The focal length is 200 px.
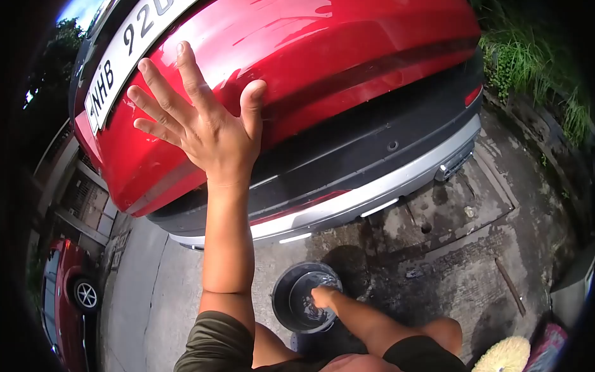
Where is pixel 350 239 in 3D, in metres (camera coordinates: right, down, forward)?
(0.254, 0.254, 0.888)

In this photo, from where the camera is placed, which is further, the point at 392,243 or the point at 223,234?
the point at 392,243

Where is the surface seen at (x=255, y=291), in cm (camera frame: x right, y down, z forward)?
(-23.7, 57.8, 94.6)

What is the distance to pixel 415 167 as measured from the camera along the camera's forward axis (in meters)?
0.39

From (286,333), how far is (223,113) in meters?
0.94

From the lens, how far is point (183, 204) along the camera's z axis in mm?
452

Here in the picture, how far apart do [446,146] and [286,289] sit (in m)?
0.73

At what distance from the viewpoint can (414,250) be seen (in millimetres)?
704

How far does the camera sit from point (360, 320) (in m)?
0.35

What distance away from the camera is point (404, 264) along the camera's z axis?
68.7 cm

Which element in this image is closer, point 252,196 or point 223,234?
point 223,234

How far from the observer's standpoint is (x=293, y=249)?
1008 millimetres

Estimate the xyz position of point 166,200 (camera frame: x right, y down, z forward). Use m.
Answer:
(-0.279, 0.029, 0.347)

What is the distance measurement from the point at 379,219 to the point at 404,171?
21.66 inches

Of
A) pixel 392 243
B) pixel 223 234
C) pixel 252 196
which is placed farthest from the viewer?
pixel 392 243

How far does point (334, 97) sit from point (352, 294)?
769mm

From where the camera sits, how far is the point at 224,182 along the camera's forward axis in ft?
0.76

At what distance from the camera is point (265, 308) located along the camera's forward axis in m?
0.86

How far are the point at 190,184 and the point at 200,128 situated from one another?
0.17 meters

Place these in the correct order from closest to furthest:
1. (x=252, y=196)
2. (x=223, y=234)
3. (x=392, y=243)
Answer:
(x=223, y=234) < (x=252, y=196) < (x=392, y=243)

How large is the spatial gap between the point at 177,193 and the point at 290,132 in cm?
25.1

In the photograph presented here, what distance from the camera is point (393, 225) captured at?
0.83 m
